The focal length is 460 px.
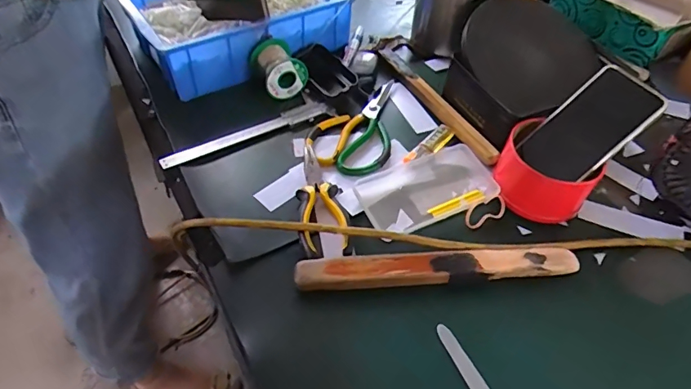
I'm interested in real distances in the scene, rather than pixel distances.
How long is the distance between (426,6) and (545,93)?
23.4 centimetres

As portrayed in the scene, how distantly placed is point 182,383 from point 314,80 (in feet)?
2.488

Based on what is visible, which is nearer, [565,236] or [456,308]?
[456,308]

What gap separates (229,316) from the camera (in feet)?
1.395

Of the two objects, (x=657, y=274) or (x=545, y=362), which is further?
(x=657, y=274)

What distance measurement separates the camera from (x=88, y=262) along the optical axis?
0.685 metres

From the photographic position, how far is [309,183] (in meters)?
0.510

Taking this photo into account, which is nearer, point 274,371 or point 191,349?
point 274,371

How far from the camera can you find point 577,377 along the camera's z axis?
0.405 metres

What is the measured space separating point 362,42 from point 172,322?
0.888m

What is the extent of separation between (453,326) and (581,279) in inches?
5.79

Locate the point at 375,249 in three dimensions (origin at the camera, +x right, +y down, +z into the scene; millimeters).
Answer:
(30, 56, 465)

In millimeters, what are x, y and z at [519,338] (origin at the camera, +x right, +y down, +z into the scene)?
(159, 132, 421)

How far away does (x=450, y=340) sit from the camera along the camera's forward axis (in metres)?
0.416

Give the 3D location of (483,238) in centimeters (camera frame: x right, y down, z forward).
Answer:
(14.7, 4.7, 49.1)

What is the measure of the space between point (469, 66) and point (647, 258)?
11.86 inches

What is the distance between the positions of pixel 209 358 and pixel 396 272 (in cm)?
85.1

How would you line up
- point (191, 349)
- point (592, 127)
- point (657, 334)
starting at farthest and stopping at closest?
point (191, 349), point (592, 127), point (657, 334)

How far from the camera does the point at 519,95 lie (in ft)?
1.908

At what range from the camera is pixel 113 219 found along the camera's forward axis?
670 millimetres

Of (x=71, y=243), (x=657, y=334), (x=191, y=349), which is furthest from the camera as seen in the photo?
(x=191, y=349)

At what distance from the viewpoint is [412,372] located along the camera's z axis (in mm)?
398

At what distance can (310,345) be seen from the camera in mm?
411
